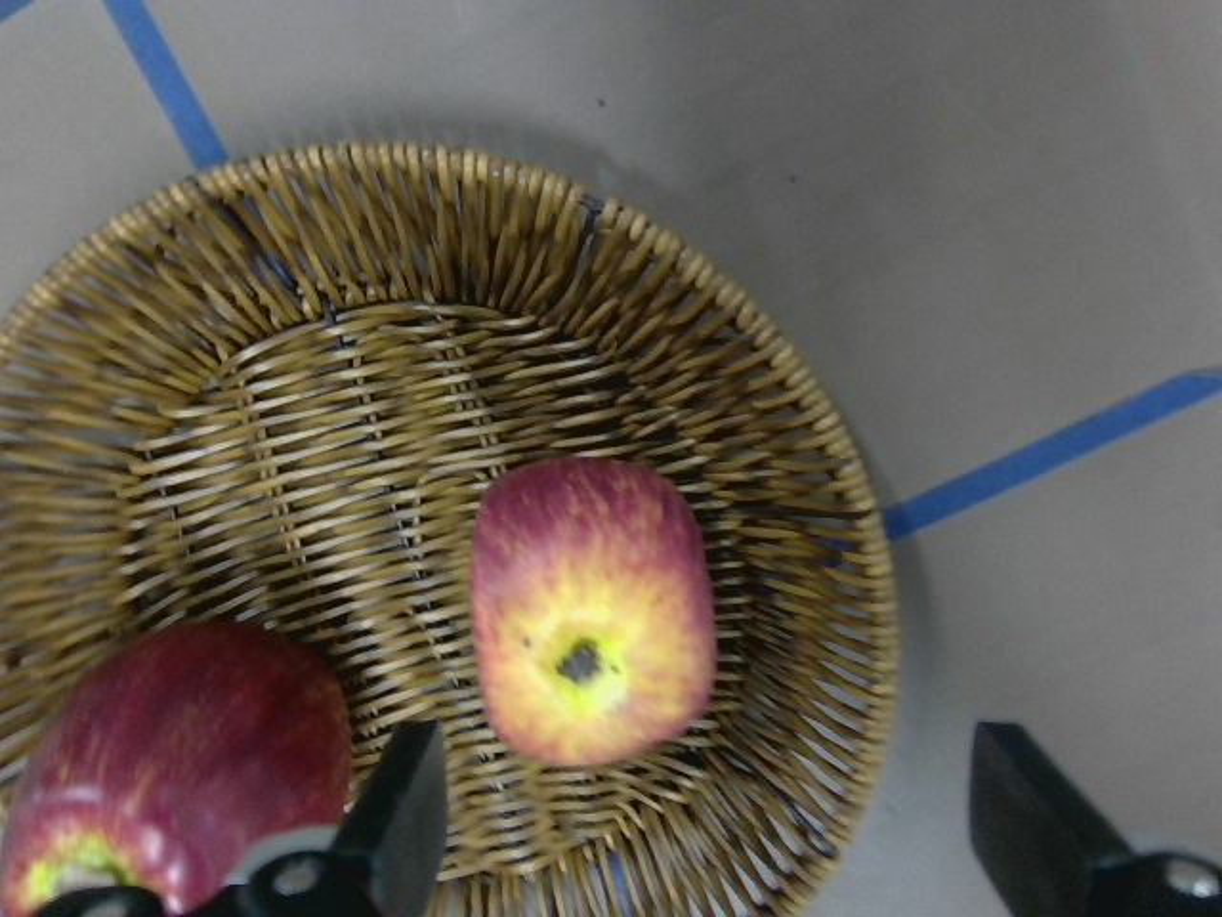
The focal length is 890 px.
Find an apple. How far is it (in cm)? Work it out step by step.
Pixel: (592, 591)
Opposite edges: (577, 457), (608, 763)
Apparent size = sqrt((608 - 577)**2 + (763 - 457)**2) = 308 px
Physical size ~ 7.7 cm
Depth = focal length * physical size / apparent size = 890 * 7.7 / 308 = 22.2 cm
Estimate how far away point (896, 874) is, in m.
0.304
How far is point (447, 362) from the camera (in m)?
0.255
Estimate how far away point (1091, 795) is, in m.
0.295
